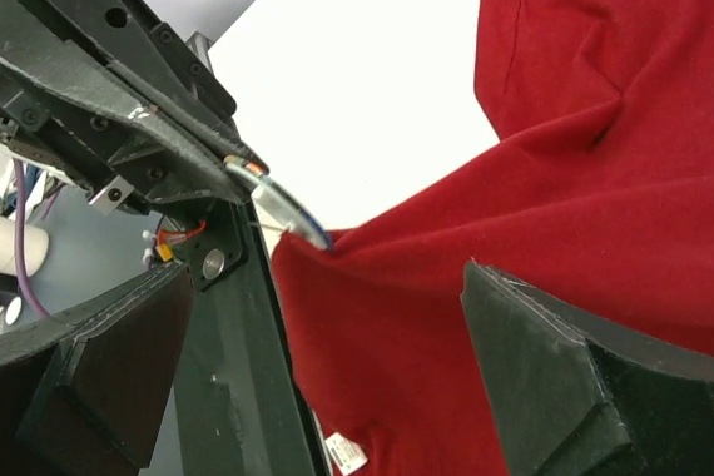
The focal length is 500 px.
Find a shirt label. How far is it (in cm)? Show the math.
Pixel: (348, 455)
Edges: (334, 433), (356, 469)
Size in pixels = sqrt((356 - 334)**2 + (469 - 433)**2) = 42 px
Physical size ~ 2.6 cm
Depth = focal length * physical size / size in pixels = 500 * 2.6 / 42 = 31.0 cm
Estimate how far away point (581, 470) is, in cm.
8.2
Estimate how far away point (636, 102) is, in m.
0.296
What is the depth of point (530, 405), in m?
0.103
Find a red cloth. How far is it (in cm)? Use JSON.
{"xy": [599, 201], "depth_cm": 27.2}
